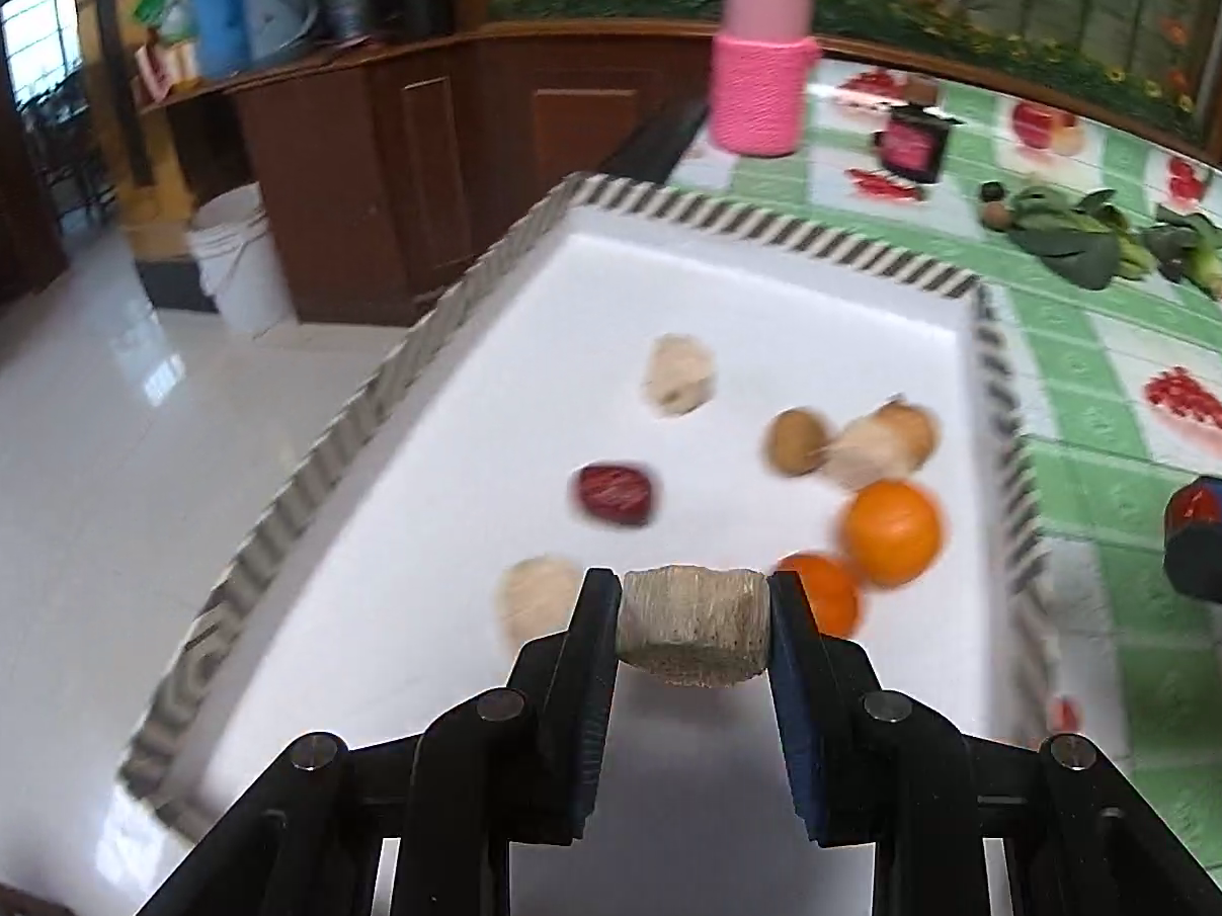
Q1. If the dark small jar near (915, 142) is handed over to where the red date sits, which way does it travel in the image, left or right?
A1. left

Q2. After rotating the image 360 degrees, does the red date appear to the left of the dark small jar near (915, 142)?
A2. yes

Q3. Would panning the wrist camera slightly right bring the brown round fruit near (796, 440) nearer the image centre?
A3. yes

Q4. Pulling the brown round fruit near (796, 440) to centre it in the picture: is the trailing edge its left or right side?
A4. right

